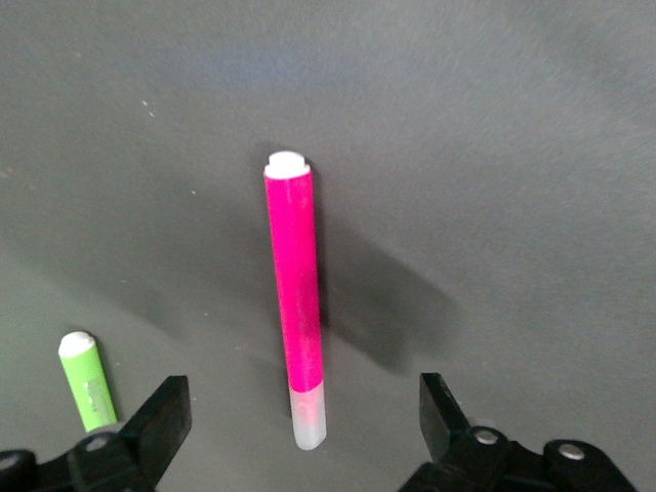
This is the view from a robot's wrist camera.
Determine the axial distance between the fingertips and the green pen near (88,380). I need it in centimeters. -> 3.9 centimeters
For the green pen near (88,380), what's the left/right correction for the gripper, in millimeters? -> Left 116 millimeters
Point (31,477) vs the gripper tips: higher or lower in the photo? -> Lower
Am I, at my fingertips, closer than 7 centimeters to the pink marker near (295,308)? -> Yep
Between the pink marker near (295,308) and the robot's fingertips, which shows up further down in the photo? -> The robot's fingertips
